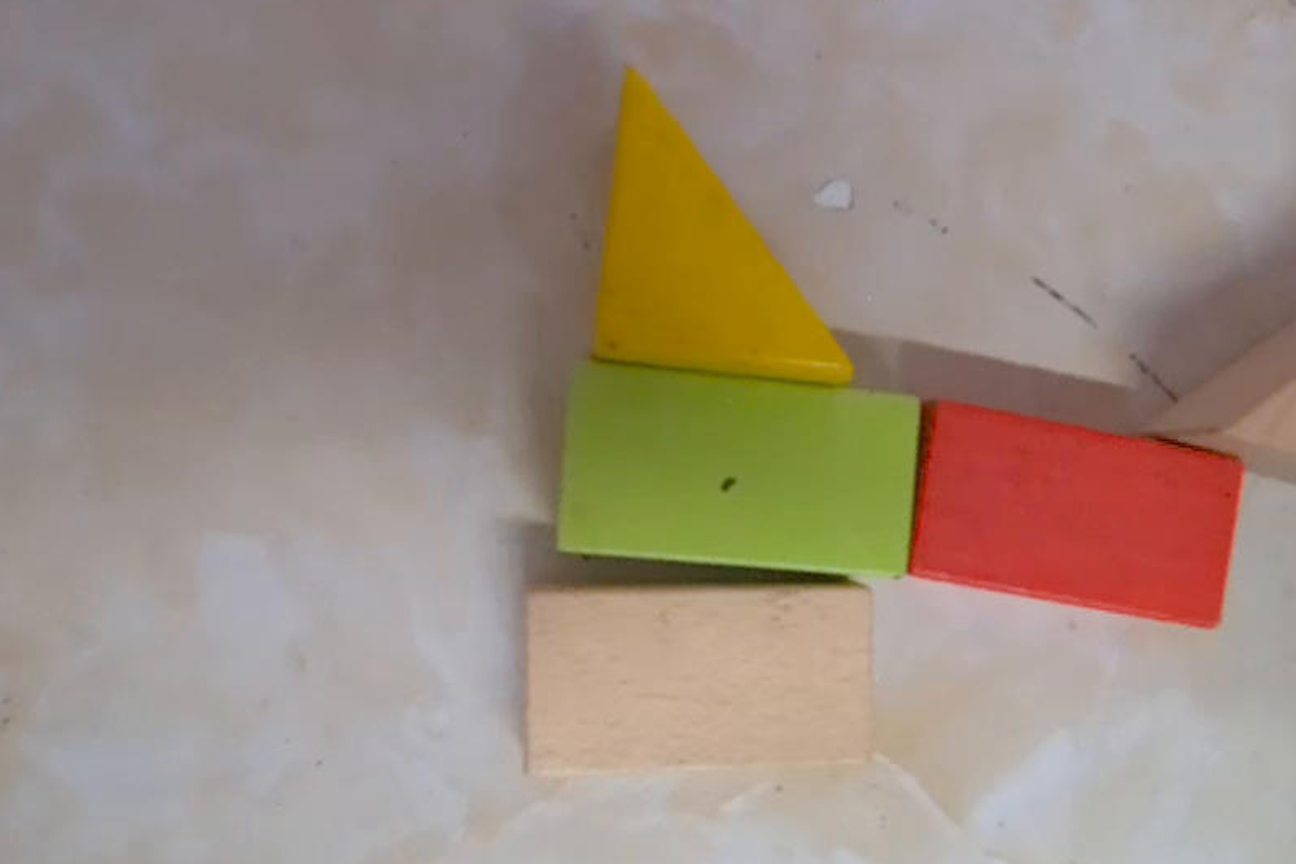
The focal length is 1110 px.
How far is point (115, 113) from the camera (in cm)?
18.4
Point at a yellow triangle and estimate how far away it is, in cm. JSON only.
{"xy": [688, 261], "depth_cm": 16.9}
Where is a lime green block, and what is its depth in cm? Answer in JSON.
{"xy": [735, 468], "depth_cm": 18.5}
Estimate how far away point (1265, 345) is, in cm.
20.8
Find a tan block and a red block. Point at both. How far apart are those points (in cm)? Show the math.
Tan block: pixel (699, 679), depth ≈ 18.5 cm
Red block: pixel (1075, 509), depth ≈ 19.4 cm
Gap across the image ≈ 7.1 cm
Depth gap = 19.4 - 18.5 = 0.9 cm
Total distance = √(gap across the image² + depth gap²) = √(7.1² + 0.9²) = 7.2 cm
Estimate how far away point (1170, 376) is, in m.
0.21
